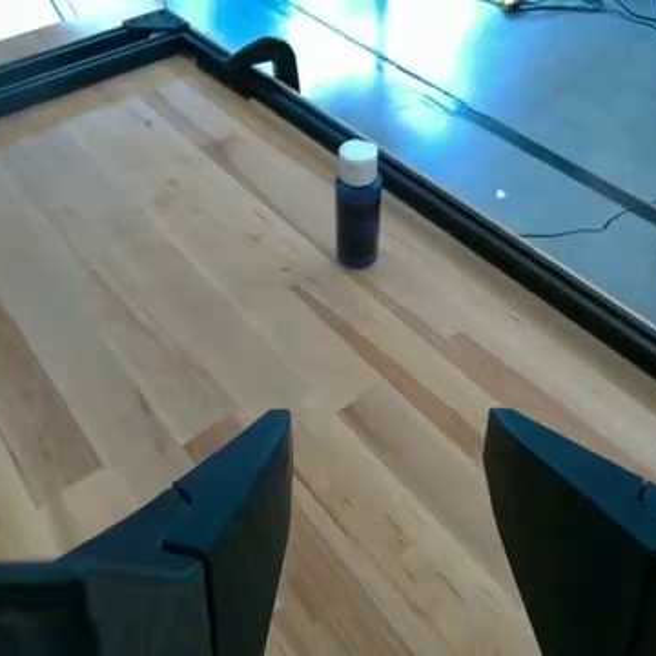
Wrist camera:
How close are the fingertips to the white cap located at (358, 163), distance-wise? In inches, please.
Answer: 12.7 inches
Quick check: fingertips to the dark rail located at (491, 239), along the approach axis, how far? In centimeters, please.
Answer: 37.2 centimeters
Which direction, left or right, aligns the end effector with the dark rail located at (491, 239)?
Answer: Right
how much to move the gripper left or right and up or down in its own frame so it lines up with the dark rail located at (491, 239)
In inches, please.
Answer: 4.3 inches right, then 1.8 inches down
